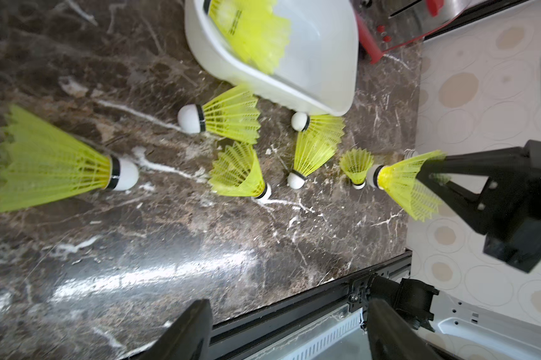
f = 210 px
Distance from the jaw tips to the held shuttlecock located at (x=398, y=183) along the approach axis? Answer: 0.136 m
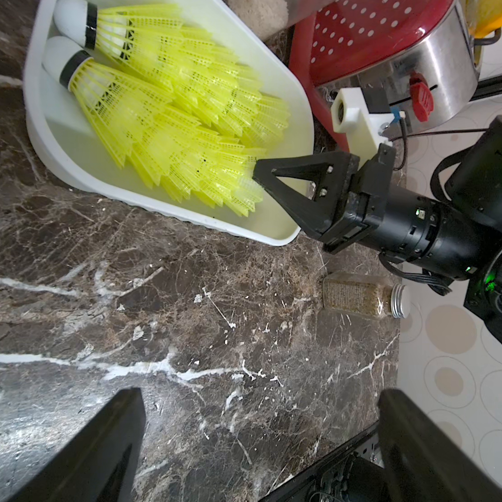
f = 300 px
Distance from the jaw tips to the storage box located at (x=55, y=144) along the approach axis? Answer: 0.092 m
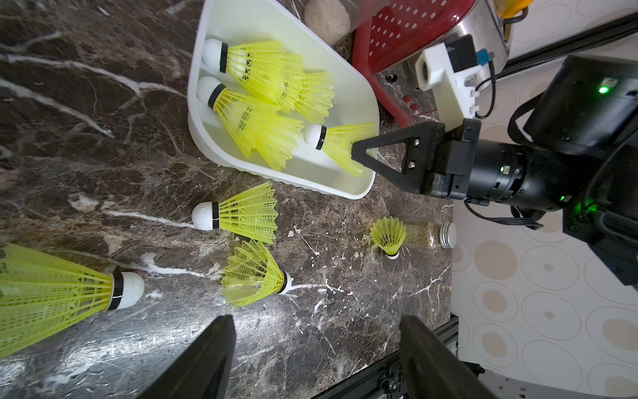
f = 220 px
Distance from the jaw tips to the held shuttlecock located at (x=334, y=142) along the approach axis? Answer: 0.189 m
